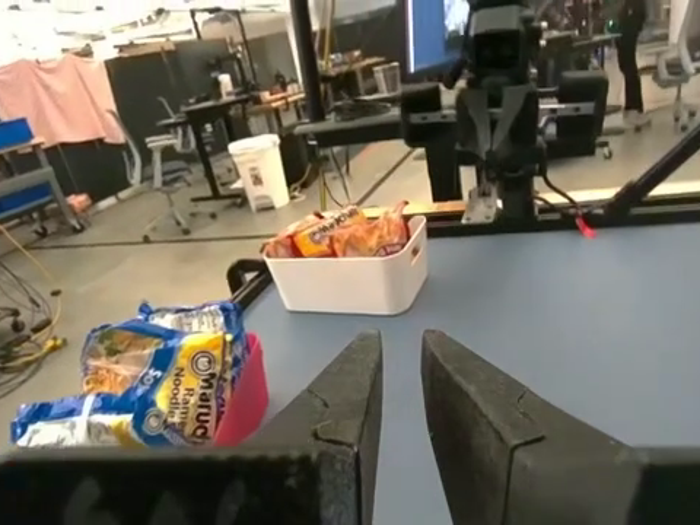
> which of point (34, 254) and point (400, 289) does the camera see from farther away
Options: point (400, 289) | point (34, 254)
point (34, 254)
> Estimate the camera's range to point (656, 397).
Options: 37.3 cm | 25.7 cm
37.3 cm
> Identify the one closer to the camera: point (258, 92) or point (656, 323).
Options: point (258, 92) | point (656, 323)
point (656, 323)
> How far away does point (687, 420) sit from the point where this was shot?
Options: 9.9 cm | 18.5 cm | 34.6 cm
34.6 cm
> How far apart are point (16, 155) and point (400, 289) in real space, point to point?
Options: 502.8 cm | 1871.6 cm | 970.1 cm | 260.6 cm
502.8 cm
